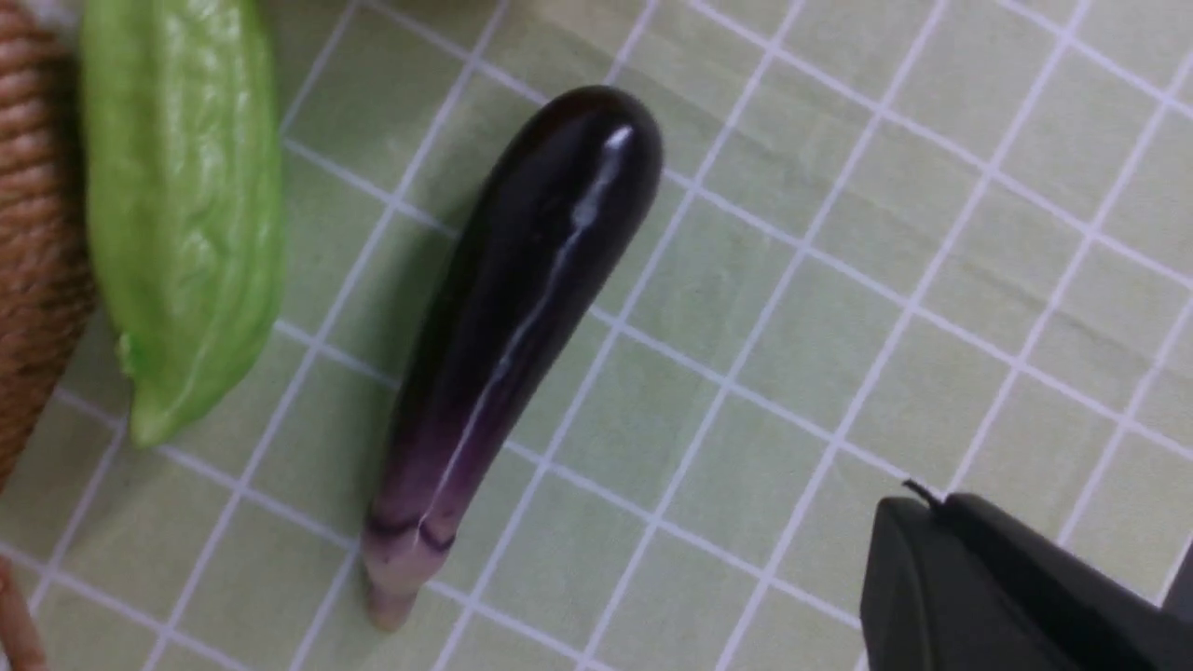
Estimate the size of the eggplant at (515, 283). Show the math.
Real span ≈ 14.6 cm
Opposite edges: (359, 551), (627, 93)
Span in pixels = √((627 − 359)² + (551 − 93)²) = 531 px
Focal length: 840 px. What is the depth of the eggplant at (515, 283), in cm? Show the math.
Depth = focal length × real span / span in pixels = 840 × 14.6 / 531 = 23.1 cm
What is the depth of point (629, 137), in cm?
22.2
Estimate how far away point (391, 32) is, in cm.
26.4
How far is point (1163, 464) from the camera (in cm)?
26.9
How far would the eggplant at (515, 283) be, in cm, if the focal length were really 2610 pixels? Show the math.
Depth = focal length × real span / span in pixels = 2610 × 14.6 / 531 = 71.8 cm
